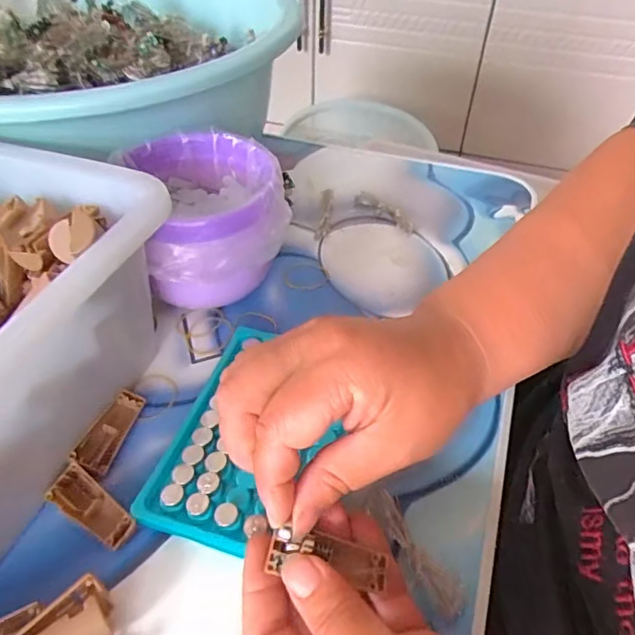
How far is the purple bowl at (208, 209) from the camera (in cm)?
36.4
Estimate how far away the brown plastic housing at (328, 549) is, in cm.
21.4
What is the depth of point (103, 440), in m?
0.286
